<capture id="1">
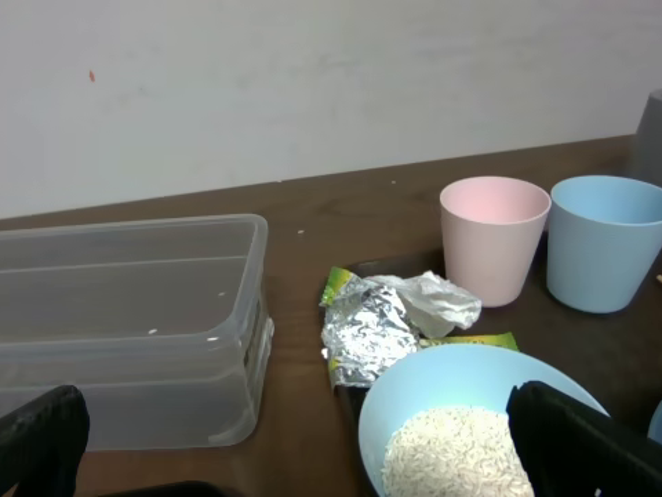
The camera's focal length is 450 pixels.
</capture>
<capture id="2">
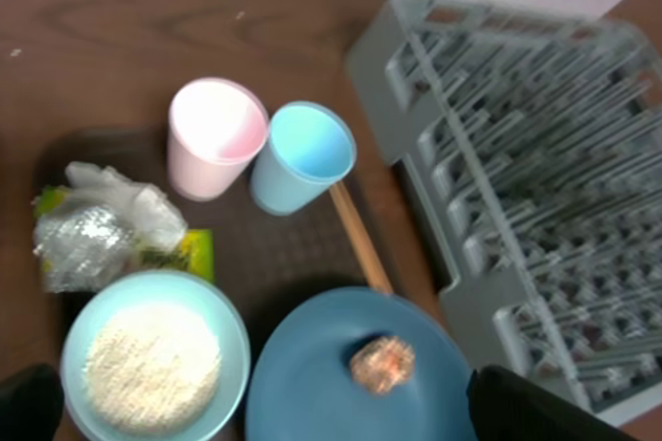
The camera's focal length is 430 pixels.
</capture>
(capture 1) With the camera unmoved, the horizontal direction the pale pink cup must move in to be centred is left.
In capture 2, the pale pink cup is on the left.
